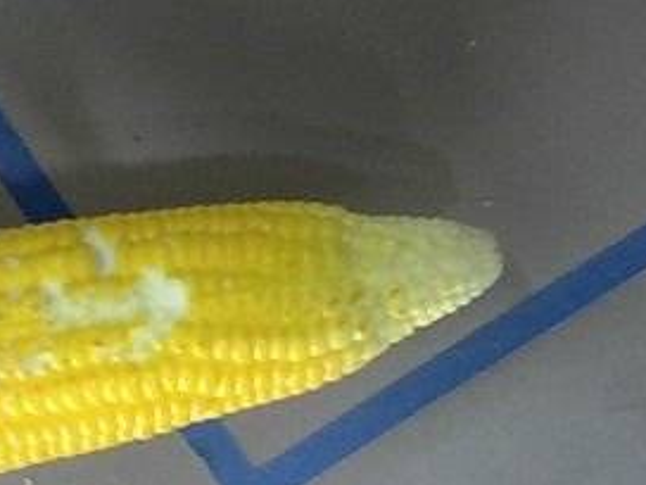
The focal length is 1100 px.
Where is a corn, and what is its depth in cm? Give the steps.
Position in the image: (41, 338)
Edges: (39, 227), (87, 453)
Span in pixels = sqrt((87 - 39)^2 + (453 - 227)^2) = 231 px
True span: about 4.8 cm
Depth = focal length * true span / span in pixels = 1100 * 4.8 / 231 = 22.9 cm
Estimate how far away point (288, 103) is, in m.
0.26
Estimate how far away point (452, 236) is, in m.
0.24
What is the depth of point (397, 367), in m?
0.27
